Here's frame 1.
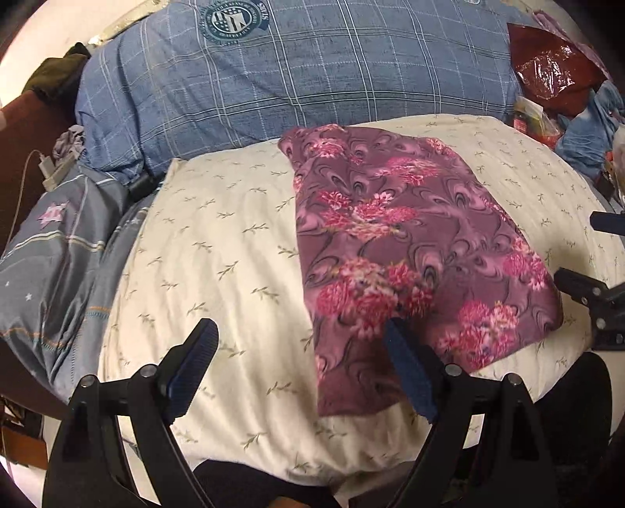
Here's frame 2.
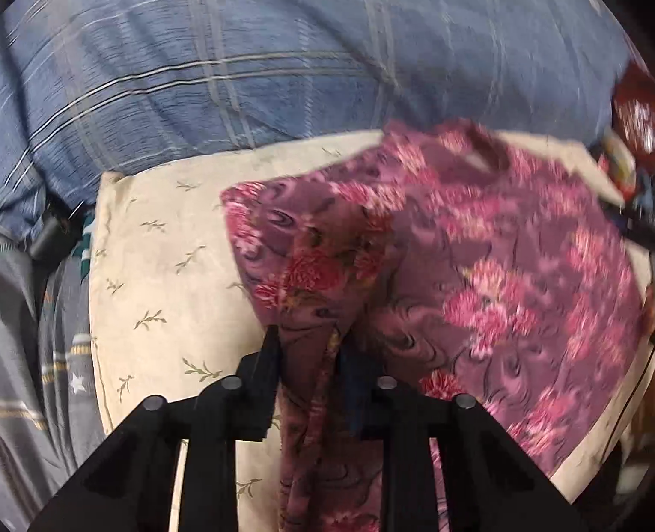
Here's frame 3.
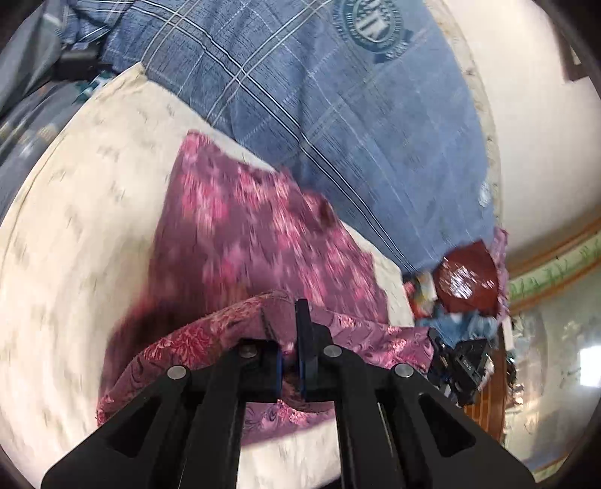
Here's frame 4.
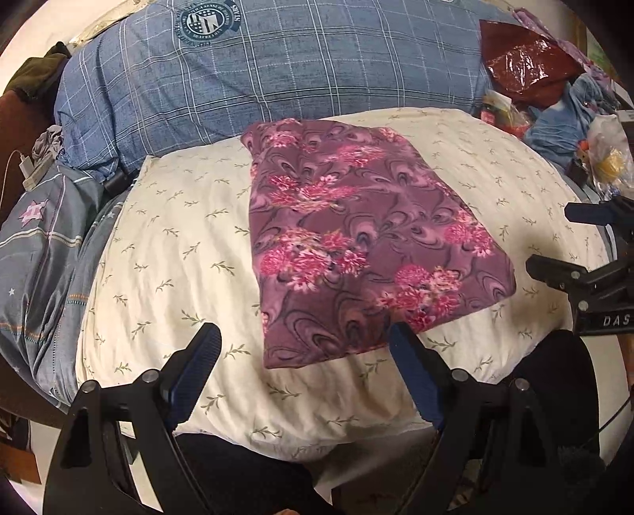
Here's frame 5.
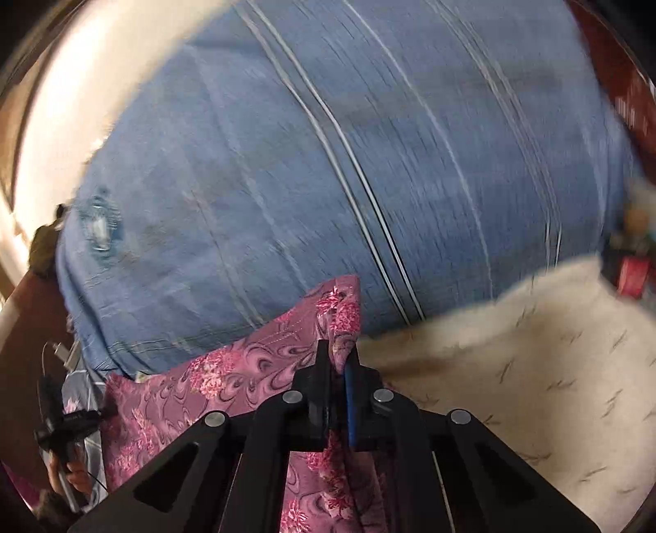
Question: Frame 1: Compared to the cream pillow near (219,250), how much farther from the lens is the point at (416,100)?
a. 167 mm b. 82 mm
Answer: a.

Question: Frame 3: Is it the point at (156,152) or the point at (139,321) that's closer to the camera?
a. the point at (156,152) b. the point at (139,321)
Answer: b.

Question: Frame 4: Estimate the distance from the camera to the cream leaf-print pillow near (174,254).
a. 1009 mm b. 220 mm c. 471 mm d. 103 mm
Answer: b.

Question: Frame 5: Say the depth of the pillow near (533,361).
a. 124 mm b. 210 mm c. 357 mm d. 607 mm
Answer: a.

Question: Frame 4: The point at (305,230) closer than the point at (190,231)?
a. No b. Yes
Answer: b.

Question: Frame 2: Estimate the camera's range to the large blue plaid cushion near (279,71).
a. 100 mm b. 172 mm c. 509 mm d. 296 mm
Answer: b.

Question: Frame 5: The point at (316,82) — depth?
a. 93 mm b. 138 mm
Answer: b.

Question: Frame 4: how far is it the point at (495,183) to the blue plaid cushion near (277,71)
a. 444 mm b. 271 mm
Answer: a.

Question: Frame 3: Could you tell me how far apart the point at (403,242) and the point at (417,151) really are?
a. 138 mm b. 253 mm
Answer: b.

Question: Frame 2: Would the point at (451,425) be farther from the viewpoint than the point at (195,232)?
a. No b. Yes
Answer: a.

